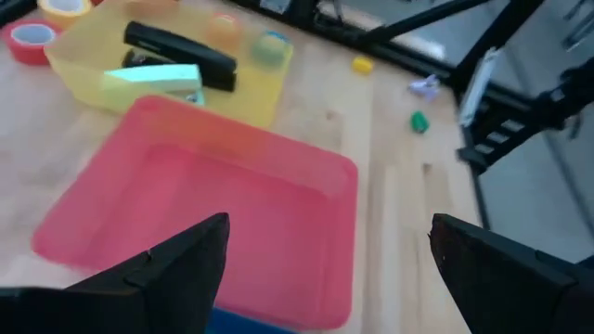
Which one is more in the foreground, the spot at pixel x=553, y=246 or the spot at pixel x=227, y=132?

spot at pixel x=227, y=132

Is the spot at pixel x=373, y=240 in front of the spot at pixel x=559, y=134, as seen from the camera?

yes

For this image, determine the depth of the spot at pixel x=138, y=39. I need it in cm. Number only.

38.9

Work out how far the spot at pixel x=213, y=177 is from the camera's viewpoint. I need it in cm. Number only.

36.4

